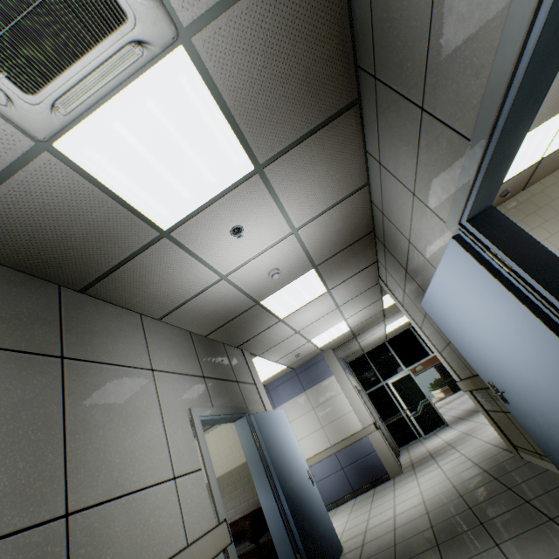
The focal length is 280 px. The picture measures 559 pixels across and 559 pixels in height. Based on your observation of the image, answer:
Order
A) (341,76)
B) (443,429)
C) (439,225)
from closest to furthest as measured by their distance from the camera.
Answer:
(341,76)
(439,225)
(443,429)

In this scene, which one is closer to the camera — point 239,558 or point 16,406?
point 16,406

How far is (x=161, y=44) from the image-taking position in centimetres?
147

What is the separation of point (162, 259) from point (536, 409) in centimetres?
343

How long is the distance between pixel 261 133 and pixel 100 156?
112 cm

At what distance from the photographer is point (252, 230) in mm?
2922

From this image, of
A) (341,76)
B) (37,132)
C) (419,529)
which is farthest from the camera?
(419,529)

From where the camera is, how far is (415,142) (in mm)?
1967

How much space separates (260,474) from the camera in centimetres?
367

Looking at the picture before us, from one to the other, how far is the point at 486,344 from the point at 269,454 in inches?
118

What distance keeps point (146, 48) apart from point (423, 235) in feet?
8.35

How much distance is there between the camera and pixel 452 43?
1279mm

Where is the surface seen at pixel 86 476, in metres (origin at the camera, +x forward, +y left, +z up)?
(1.79, 1.24, -1.26)

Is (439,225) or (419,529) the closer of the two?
(439,225)

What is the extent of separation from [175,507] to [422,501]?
390 cm

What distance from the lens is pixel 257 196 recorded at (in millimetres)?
2594

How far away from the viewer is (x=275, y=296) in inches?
168

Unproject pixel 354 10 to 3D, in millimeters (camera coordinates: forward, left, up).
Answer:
(1750, -468, 1687)

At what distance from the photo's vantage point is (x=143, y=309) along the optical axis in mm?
3166

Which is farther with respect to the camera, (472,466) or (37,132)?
(472,466)

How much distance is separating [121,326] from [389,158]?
3.01 meters

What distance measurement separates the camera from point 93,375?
224 centimetres

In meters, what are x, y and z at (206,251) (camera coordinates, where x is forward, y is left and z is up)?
(2.87, 0.75, 0.29)
